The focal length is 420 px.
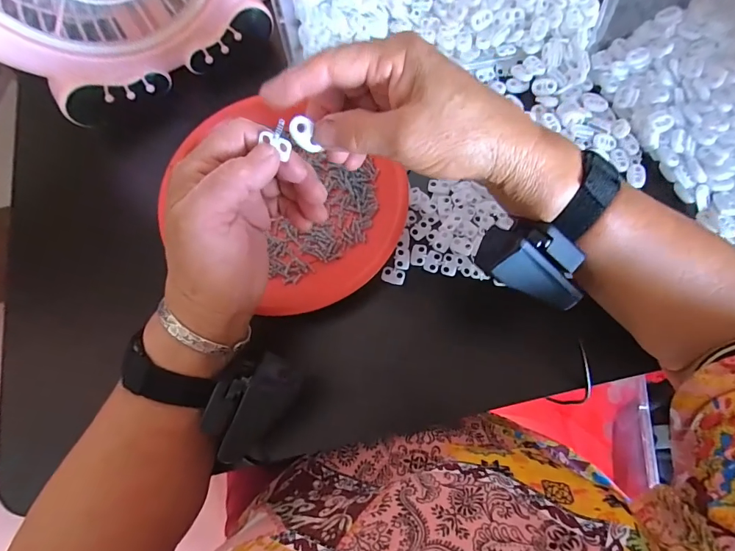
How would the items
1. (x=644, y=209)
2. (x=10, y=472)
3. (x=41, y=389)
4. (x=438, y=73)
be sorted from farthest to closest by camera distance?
(x=41, y=389)
(x=10, y=472)
(x=644, y=209)
(x=438, y=73)

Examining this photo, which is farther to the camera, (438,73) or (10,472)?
(10,472)

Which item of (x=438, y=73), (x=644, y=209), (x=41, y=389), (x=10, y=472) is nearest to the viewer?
(x=438, y=73)

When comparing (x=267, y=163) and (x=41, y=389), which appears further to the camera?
(x=41, y=389)

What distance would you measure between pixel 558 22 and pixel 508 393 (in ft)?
1.139

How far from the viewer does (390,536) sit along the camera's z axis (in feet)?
0.687

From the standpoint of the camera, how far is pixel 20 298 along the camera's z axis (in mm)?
361

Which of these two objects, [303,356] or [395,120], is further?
[303,356]

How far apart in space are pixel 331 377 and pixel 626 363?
0.250 meters

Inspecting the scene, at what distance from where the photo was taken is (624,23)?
0.382 metres

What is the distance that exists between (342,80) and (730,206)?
0.338 metres

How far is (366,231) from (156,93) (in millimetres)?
233

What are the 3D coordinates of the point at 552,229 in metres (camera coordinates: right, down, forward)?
(0.106, -0.026, 0.235)

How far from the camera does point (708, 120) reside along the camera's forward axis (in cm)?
35.0

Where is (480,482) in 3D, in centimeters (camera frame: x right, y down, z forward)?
(6.0, 10.9, 21.8)

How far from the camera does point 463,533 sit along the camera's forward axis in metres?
0.198

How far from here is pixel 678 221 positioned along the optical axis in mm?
235

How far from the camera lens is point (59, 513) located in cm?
25.6

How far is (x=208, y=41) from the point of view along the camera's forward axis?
0.387 metres

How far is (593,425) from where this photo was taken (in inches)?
22.22

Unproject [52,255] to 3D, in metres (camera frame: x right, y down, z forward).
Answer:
(-0.274, -0.018, 0.387)

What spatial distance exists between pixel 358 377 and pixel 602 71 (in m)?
0.367

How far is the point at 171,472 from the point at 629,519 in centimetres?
25.3
